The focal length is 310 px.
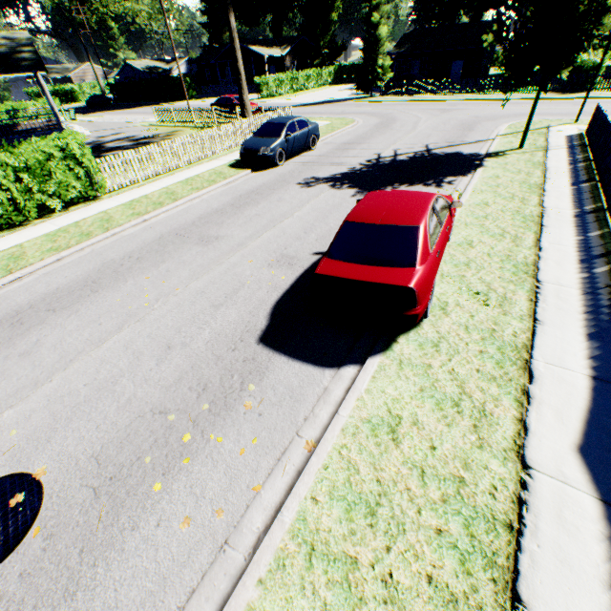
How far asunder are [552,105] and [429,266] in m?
26.2

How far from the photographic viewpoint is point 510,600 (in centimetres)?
261

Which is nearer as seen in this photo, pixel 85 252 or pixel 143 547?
pixel 143 547

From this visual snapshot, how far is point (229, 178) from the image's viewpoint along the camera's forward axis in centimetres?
1293

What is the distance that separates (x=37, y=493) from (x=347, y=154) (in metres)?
15.8

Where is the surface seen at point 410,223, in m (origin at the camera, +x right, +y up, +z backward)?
(1.70, 1.31, -4.91)

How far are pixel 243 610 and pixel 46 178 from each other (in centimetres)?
1362

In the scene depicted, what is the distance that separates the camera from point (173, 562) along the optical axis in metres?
3.06

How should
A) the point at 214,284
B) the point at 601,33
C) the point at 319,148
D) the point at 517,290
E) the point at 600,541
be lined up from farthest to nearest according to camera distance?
the point at 319,148, the point at 601,33, the point at 214,284, the point at 517,290, the point at 600,541

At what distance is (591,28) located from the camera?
9859 millimetres

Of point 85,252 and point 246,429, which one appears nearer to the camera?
point 246,429

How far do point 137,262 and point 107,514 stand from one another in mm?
6108

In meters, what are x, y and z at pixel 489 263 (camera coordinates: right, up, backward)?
(3.96, 0.91, -6.58)

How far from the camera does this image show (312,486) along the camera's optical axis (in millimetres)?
3404

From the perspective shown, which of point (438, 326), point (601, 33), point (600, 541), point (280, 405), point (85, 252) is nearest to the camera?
point (600, 541)

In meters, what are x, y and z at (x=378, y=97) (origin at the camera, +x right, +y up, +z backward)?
(7.51, 21.35, -31.41)

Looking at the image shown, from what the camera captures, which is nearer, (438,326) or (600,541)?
(600,541)

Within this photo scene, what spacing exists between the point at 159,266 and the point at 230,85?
59.7 meters

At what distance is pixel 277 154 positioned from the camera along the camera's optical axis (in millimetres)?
13742

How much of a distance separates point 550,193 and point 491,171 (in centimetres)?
253

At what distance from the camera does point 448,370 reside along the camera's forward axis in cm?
448

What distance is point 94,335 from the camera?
581 cm

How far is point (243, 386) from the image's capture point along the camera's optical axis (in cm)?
466
